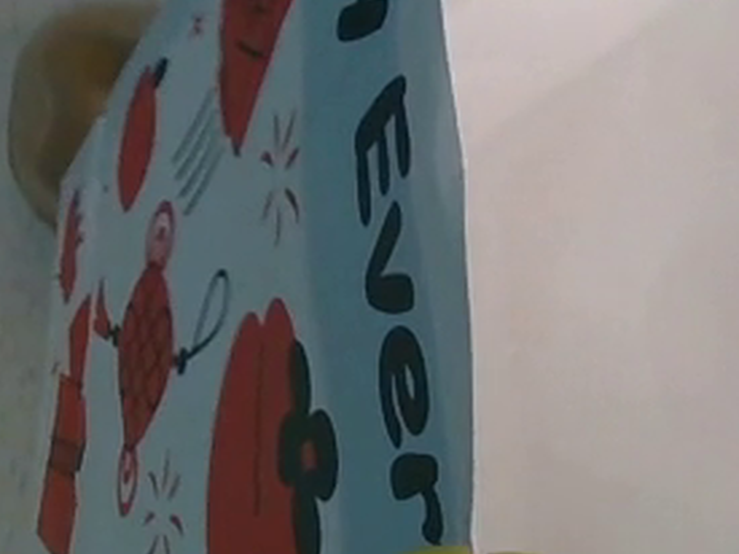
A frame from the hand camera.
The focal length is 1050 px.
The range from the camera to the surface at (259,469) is 14.7 cm.
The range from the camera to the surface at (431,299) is 11.1 cm.
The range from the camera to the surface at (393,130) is 12.4 cm.
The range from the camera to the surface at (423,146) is 11.7 cm.
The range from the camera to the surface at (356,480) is 12.0 cm.
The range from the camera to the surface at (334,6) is 14.6 cm.
